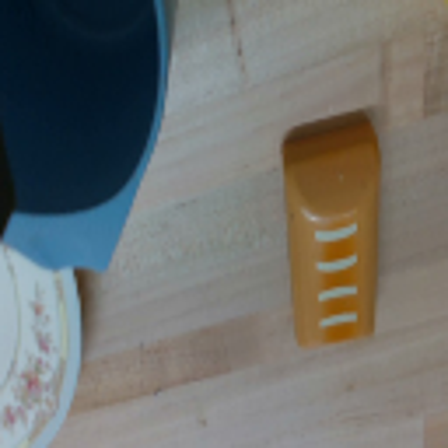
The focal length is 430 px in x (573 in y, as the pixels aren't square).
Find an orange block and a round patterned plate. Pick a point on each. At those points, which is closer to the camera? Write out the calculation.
Orange block: at (330, 169), depth ≈ 21.2 cm
Round patterned plate: at (40, 313), depth ≈ 24.3 cm
Depths: 21.2 < 24.3
Answer: orange block
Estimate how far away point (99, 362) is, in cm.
28.4
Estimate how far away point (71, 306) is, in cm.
23.7
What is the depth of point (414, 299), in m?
0.271
